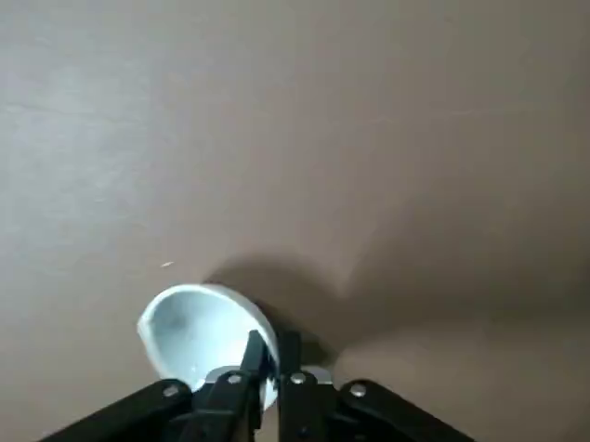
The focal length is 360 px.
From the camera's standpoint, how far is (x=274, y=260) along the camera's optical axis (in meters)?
0.156

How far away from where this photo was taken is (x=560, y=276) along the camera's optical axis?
13.3cm

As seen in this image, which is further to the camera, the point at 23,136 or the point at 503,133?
the point at 23,136

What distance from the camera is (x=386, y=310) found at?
153 mm

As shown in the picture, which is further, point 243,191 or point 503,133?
point 243,191

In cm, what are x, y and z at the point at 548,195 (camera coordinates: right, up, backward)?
(8.8, 0.9, -12.4)

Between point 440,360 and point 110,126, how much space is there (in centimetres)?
17.4

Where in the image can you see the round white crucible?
(199, 336)

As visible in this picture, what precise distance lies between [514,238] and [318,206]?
0.074m

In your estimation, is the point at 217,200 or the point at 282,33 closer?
the point at 282,33

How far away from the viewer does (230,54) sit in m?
0.129

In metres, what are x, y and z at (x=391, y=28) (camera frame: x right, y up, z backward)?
(0.031, 0.062, -0.116)

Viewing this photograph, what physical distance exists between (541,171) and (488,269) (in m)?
0.041

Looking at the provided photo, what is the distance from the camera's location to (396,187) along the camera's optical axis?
13.4 centimetres

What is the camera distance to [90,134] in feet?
0.499

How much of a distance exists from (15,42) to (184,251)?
4.21 inches

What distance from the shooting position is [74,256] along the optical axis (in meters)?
0.179

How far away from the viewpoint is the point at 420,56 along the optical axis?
11.7cm
